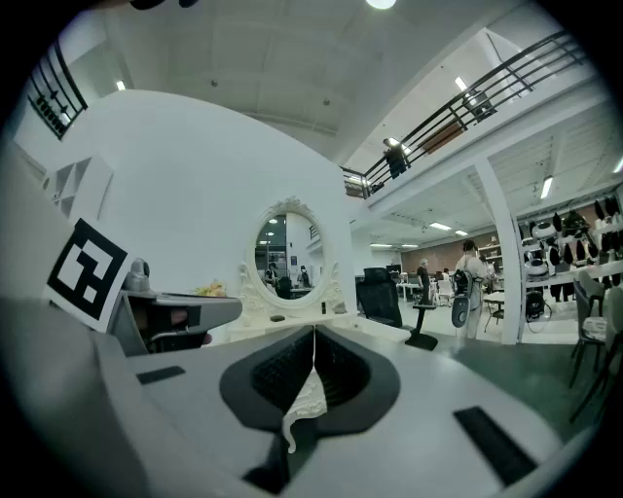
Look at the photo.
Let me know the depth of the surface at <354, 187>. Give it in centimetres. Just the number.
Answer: 336
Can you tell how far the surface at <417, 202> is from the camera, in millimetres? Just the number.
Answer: 2614
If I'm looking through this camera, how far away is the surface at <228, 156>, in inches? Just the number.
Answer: 32
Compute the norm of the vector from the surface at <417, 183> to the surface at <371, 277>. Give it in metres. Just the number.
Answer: 1.99
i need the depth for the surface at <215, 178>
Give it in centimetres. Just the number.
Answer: 76
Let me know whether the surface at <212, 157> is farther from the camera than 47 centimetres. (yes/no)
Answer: Yes
